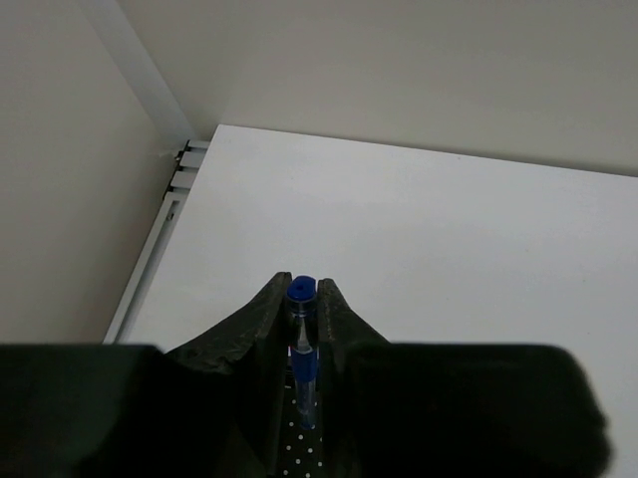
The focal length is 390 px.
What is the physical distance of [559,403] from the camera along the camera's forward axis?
0.031m

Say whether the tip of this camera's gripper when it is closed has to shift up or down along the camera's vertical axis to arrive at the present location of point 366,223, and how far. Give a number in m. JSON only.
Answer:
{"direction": "up", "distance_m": 0.036}

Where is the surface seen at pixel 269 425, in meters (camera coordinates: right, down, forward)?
(-0.012, 0.045, 0.095)

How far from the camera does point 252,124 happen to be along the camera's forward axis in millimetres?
457

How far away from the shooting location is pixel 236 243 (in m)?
0.393

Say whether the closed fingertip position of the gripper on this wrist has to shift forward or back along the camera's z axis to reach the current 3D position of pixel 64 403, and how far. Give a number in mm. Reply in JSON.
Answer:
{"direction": "back", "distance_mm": 119}

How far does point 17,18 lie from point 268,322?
1.009ft

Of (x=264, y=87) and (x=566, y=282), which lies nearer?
(x=566, y=282)

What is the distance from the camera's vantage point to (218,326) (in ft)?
0.312

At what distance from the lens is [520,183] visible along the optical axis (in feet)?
1.325

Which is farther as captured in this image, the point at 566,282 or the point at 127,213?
the point at 127,213

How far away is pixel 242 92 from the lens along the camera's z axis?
41.3 centimetres

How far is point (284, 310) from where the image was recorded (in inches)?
4.80

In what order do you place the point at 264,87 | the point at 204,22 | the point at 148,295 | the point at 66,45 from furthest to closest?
the point at 264,87
the point at 148,295
the point at 204,22
the point at 66,45

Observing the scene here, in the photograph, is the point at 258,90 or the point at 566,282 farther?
the point at 258,90

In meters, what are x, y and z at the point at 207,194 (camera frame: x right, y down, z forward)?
(-0.120, -0.052, 0.422)

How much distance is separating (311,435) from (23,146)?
1.003ft

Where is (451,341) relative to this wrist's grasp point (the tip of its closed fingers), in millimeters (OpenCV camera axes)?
(120, 68, 187)

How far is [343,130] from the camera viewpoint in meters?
0.434

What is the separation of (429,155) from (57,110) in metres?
0.349

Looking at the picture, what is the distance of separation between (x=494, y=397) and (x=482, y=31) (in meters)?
0.342

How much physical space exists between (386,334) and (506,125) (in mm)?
234

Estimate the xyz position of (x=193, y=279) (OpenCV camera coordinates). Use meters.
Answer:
(-0.121, 0.036, 0.378)

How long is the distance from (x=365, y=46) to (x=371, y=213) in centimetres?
15.4

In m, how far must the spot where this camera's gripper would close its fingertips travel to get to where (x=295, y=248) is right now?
0.238

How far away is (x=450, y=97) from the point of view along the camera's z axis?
364mm

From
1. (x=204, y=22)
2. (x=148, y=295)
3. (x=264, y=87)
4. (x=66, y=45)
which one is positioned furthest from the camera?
(x=264, y=87)
